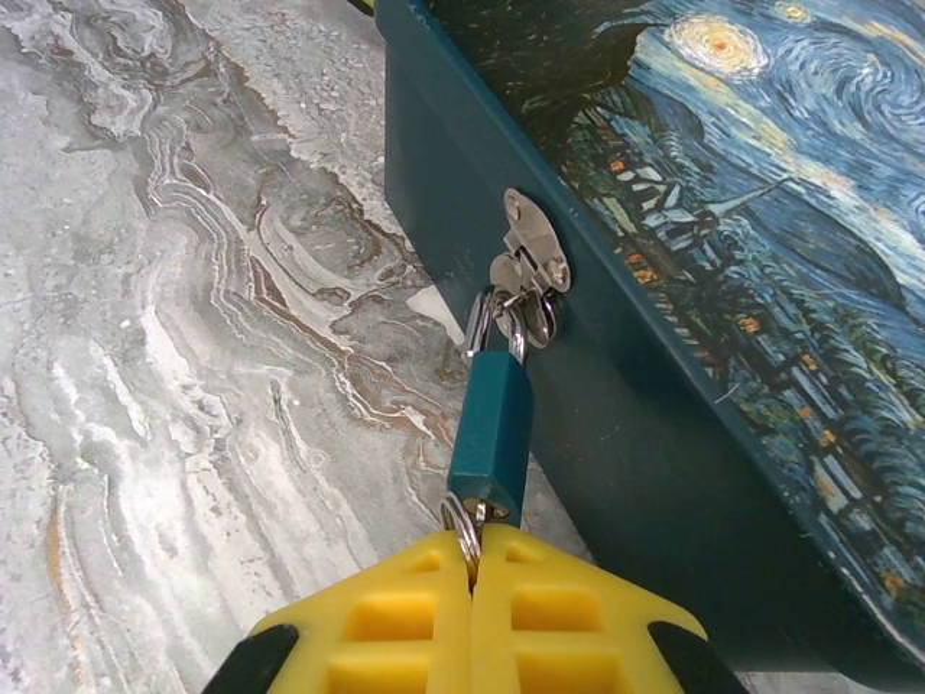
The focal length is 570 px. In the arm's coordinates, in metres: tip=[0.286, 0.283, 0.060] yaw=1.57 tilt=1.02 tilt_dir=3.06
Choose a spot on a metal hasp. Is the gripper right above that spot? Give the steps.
Metal hasp: at (532, 239)
Spot straight below the gripper: (471, 561)
Error right in the picture ~ 0.010 m
Error up in the picture ~ 0.055 m
Picture right, in the arm's axes = (cos(yaw), sin(yaw)) = (cos(1.57), sin(1.57)) = (0.001, 1.000)
Picture up, in the arm's axes = (-sin(yaw), cos(yaw)) = (-1.000, 0.001)
Move = error right * picture right + error up * picture up = 0.010 * (0.001, 1.000) + 0.055 * (-1.000, 0.001) = (-0.055, 0.010) m
Target = tip + move = (0.286, 0.283) + (-0.055, 0.010) = (0.231, 0.293) m
Distance to move = sqrt((-0.055)**2 + 0.010**2) = 0.056 m
Lined up (within 0.02 m)? 0.056 >= 0.02, so no
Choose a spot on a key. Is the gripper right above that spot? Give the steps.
Key: at (466, 524)
Spot straight below the gripper: (471, 561)
Error right in the picture ~ -0.002 m
Error up in the picture ~ 0.003 m
Picture right, in the arm's axes = (cos(yaw), sin(yaw)) = (cos(1.57), sin(1.57)) = (0.001, 1.000)
Picture up, in the arm's axes = (-sin(yaw), cos(yaw)) = (-1.000, 0.001)
Move = error right * picture right + error up * picture up = -0.002 * (0.001, 1.000) + 0.003 * (-1.000, 0.001) = (-0.003, -0.002) m
Target = tip + move = (0.286, 0.283) + (-0.003, -0.002) = (0.283, 0.281) m
Distance to move = sqrt((-0.003)**2 + (-0.002)**2) = 0.004 m
Lined up (within 0.02 m)? 0.004 < 0.02, so yes
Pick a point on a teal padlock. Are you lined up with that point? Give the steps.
Teal padlock: at (492, 427)
Spot straight below the gripper: (471, 561)
Error right in the picture ~ 0.001 m
Error up in the picture ~ 0.017 m
Picture right, in the arm's axes = (cos(yaw), sin(yaw)) = (cos(1.57), sin(1.57)) = (0.001, 1.000)
Picture up, in the arm's axes = (-sin(yaw), cos(yaw)) = (-1.000, 0.001)
Move = error right * picture right + error up * picture up = 0.001 * (0.001, 1.000) + 0.017 * (-1.000, 0.001) = (-0.017, 0.001) m
Target = tip + move = (0.286, 0.283) + (-0.017, 0.001) = (0.269, 0.284) m
Distance to move = sqrt((-0.017)**2 + 0.001**2) = 0.017 m
Lined up (within 0.02 m)? 0.017 < 0.02, so yes
